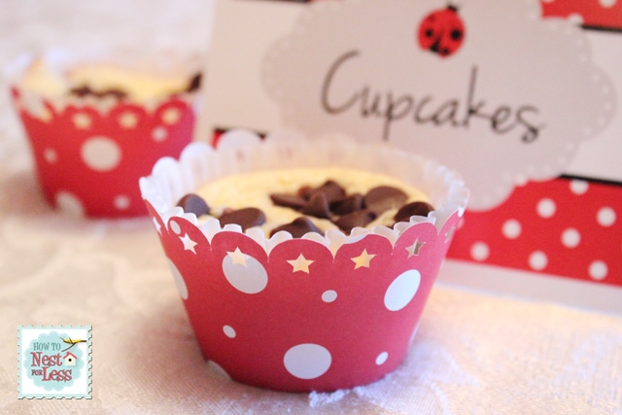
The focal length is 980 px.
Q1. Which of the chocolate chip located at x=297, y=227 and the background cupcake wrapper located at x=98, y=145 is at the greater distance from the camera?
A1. background cupcake wrapper

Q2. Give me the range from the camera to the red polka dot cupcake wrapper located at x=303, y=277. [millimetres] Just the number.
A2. 238

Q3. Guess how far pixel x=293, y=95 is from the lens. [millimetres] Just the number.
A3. 319

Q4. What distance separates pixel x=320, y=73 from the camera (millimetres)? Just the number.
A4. 316

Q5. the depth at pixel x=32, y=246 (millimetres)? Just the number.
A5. 324

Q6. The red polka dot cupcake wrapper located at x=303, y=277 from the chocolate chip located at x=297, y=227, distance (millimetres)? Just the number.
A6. 19

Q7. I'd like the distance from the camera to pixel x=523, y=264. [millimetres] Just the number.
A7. 304

